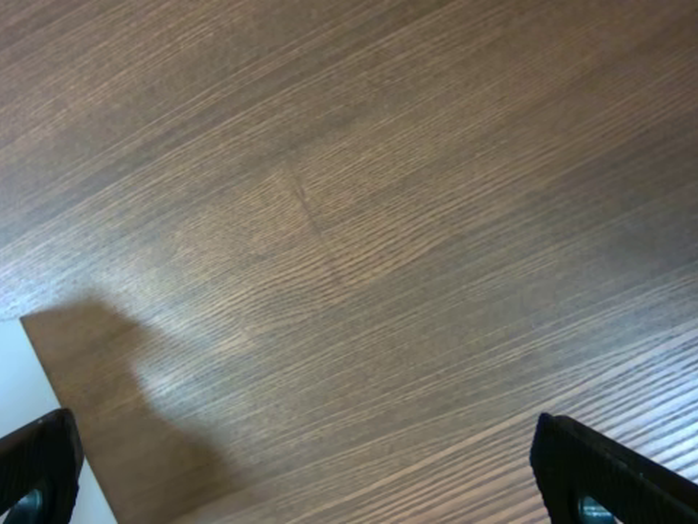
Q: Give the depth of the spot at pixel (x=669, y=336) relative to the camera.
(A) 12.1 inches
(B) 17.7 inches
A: A
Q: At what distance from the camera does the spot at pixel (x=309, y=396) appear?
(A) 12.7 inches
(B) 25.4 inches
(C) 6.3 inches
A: A
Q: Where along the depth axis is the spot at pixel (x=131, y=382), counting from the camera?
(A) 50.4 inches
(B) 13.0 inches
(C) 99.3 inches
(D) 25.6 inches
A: B
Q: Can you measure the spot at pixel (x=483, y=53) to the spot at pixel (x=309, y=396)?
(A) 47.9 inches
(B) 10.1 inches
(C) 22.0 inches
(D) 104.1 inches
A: B
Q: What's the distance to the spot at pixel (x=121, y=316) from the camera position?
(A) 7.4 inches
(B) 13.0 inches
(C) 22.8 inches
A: B
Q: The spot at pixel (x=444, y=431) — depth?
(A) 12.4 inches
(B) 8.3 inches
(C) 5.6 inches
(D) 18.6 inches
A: A
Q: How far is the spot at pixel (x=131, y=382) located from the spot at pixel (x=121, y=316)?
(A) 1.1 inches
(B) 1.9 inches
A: B
